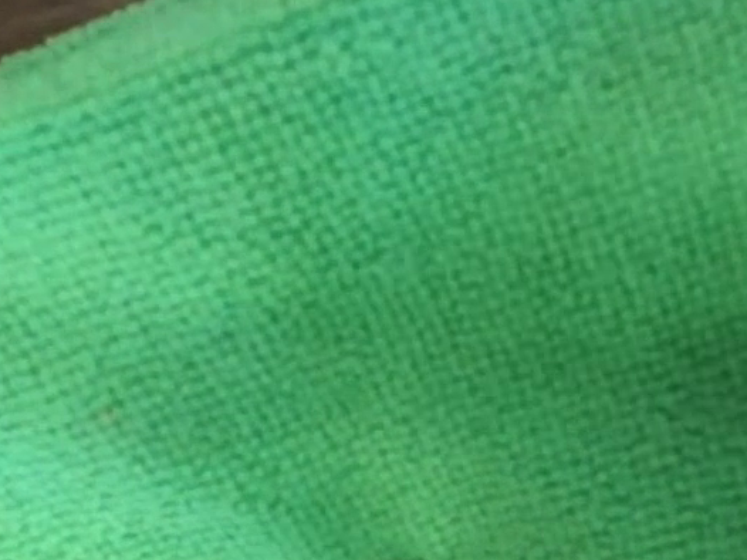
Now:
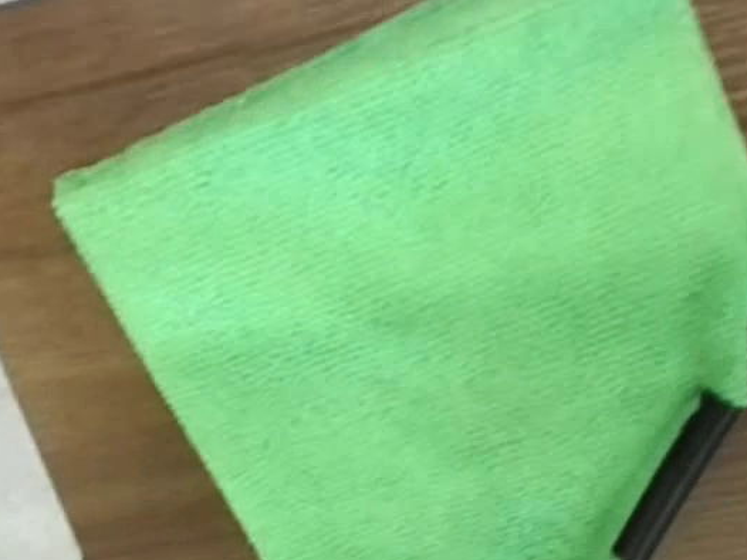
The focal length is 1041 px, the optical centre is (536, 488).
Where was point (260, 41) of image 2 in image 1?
out of view
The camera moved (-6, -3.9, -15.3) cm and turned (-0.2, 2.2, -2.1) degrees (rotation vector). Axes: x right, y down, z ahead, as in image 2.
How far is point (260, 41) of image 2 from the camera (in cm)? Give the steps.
In image 1: out of view, so can't triangulate
Depth: about 25.1 cm
